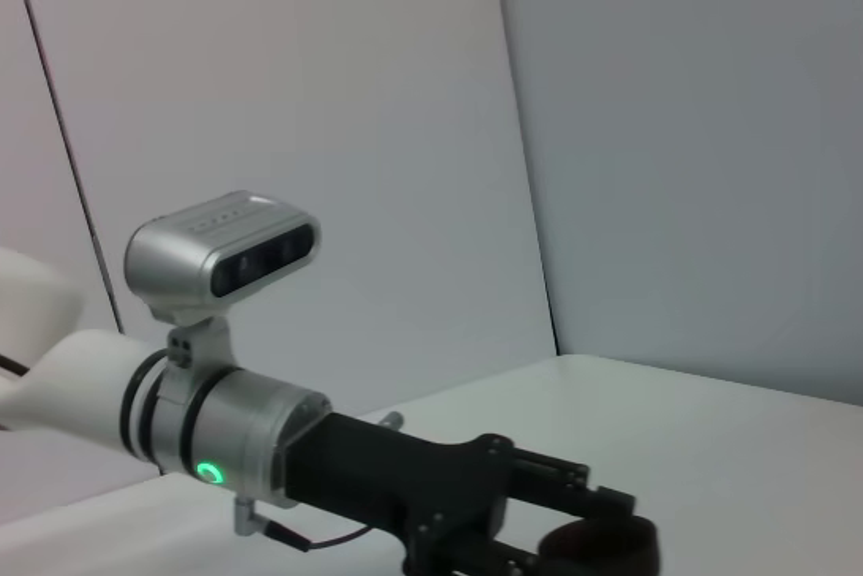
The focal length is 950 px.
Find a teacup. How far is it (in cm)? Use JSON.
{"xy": [604, 572], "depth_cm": 38.0}
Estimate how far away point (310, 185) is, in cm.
83.6
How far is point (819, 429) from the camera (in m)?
0.630
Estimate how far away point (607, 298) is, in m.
0.892
